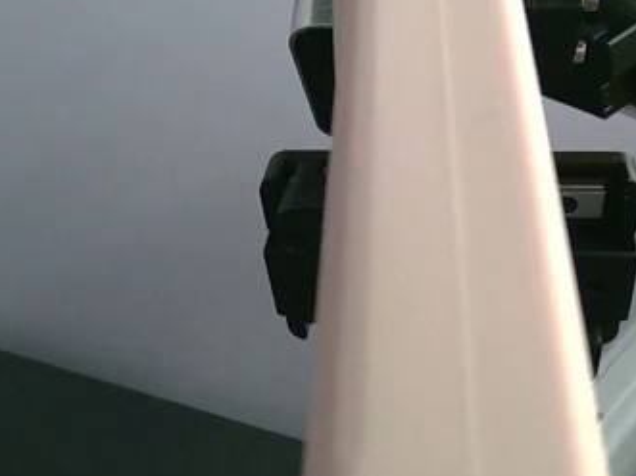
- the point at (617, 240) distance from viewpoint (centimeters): 20
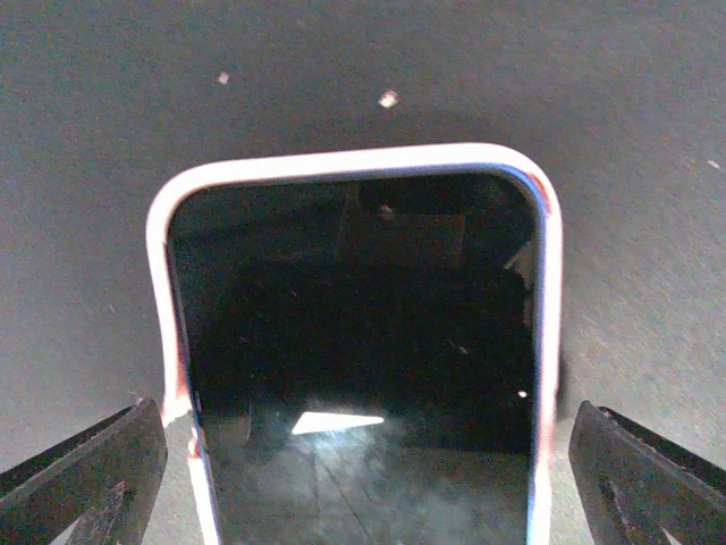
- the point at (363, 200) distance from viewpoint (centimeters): 9
